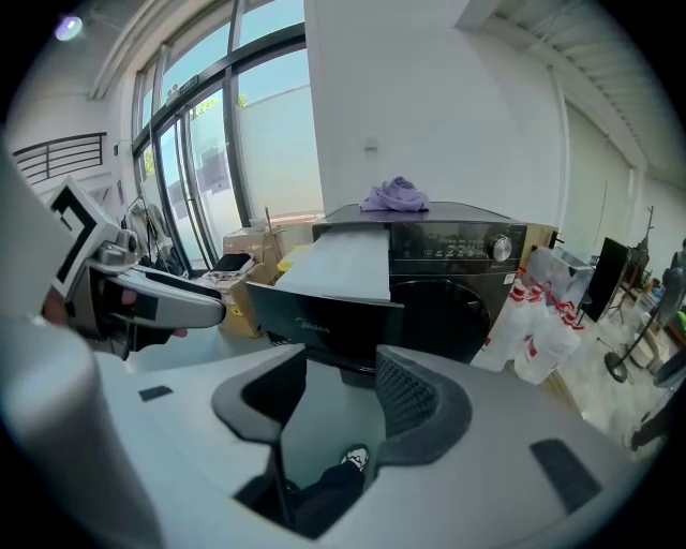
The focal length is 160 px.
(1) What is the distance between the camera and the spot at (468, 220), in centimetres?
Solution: 30.8
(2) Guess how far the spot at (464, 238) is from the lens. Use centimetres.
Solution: 32.2
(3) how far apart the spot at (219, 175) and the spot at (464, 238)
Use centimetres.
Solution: 216.4
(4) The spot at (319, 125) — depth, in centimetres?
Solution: 86.3
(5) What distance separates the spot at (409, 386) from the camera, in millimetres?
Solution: 73
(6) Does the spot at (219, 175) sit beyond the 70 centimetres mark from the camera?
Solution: Yep
